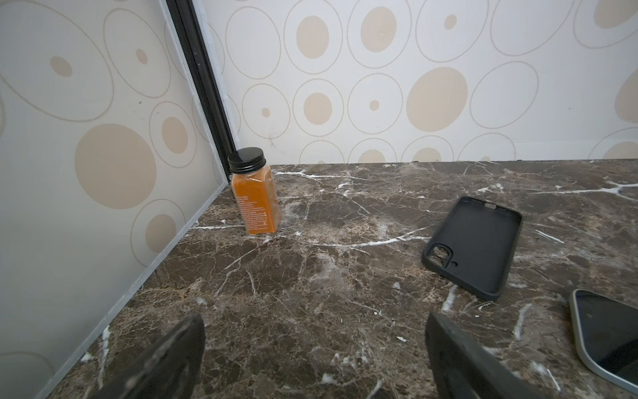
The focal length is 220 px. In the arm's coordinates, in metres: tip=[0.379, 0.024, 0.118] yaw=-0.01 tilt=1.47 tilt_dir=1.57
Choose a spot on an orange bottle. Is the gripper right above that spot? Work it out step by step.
Orange bottle: pixel (255, 197)
Spot straight below the gripper: below the picture
Error right in the picture ≈ -0.075 m
Error up in the picture ≈ 0.179 m
Picture right, in the arm's axes = (cos(yaw), sin(yaw)) = (cos(-0.01), sin(-0.01)) = (1.000, -0.010)
Picture up, in the arm's axes = (-sin(yaw), cos(yaw)) = (0.010, 1.000)
Move = error right × picture right + error up × picture up = -0.075 × (1.000, -0.010) + 0.179 × (0.010, 1.000) = (-0.073, 0.180) m
Target = tip + move = (0.379, 0.024) + (-0.073, 0.180) = (0.306, 0.204) m
Distance to move = √((-0.073)² + 0.180²) = 0.194 m
Lined up (within 0.02 m)? 0.194 ≥ 0.02, so no
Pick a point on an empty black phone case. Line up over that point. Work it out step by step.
Empty black phone case: pixel (473, 247)
Spot straight below the gripper: below the picture
Error right in the picture ≈ 0.174 m
Error up in the picture ≈ 0.134 m
Picture right, in the arm's axes = (cos(yaw), sin(yaw)) = (cos(-0.01), sin(-0.01)) = (1.000, -0.010)
Picture up, in the arm's axes = (-sin(yaw), cos(yaw)) = (0.010, 1.000)
Move = error right × picture right + error up × picture up = 0.174 × (1.000, -0.010) + 0.134 × (0.010, 1.000) = (0.175, 0.132) m
Target = tip + move = (0.379, 0.024) + (0.175, 0.132) = (0.554, 0.156) m
Distance to move = √(0.175² + 0.132²) = 0.219 m
Already lined up (within 0.02 m)? 0.219 ≥ 0.02, so no
